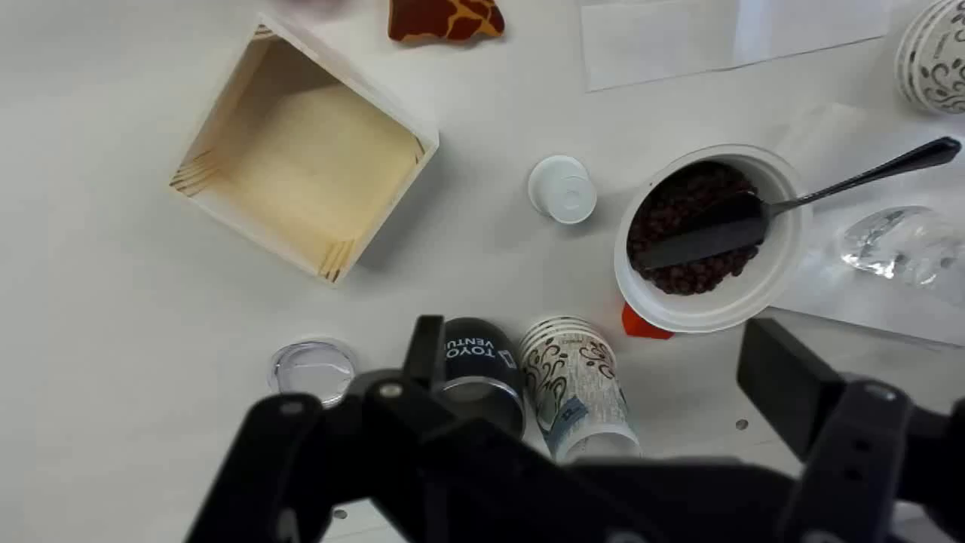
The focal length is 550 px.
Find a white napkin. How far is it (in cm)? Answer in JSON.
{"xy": [651, 40], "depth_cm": 41.1}
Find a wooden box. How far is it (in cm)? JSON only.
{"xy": [310, 153], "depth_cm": 42.2}
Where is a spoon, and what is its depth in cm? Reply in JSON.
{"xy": [728, 227], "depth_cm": 45.2}
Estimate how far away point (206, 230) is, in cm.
44.4
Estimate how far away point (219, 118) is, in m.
0.387
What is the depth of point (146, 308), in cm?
46.8
